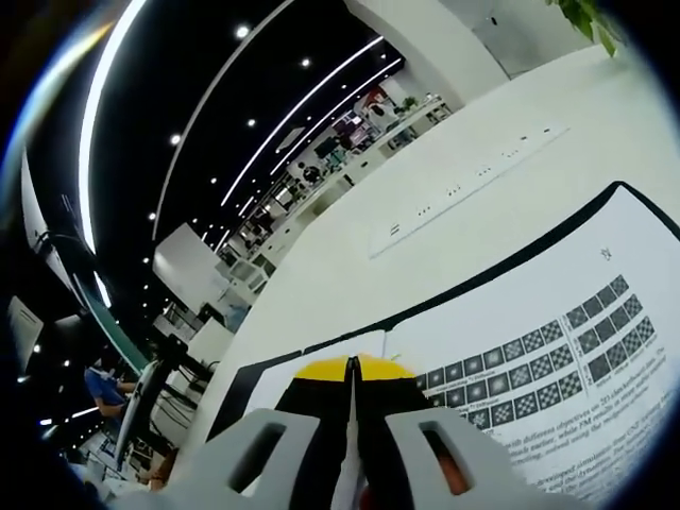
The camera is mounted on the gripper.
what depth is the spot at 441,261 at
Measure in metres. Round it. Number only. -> 0.17
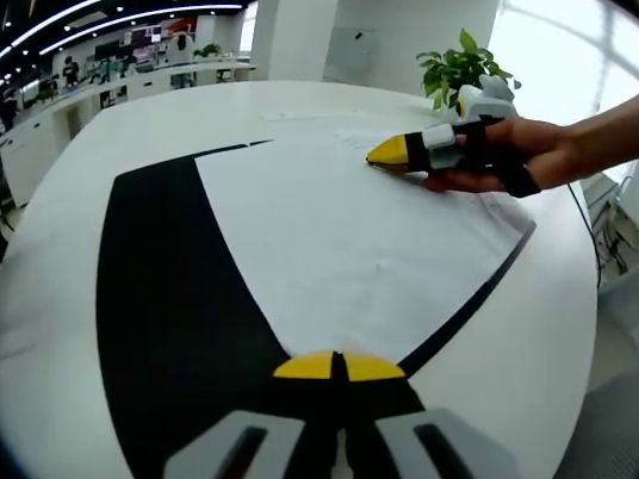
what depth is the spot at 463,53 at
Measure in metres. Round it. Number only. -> 0.58
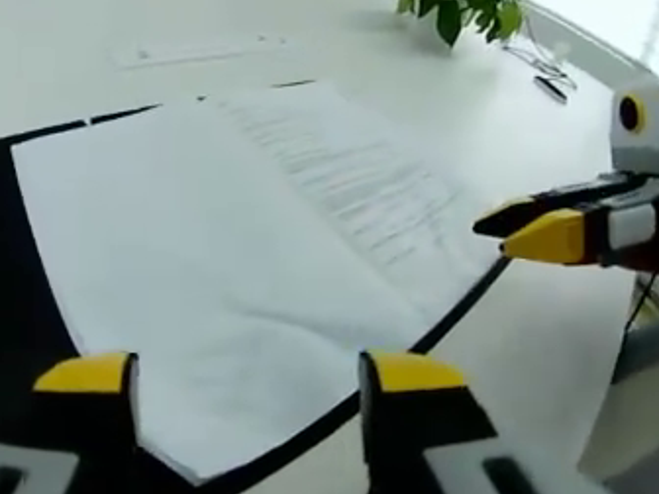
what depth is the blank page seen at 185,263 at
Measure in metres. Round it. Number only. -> 0.24
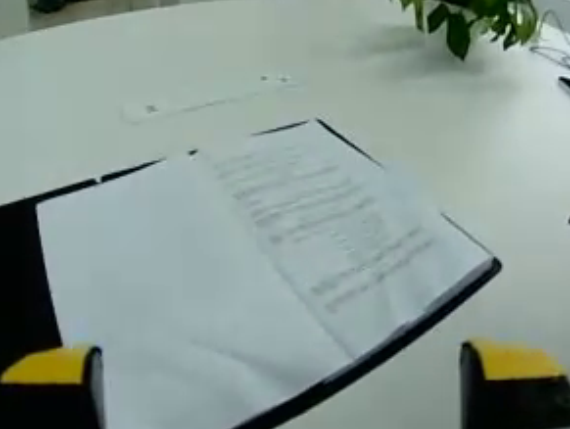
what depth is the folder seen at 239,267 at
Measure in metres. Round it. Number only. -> 0.35
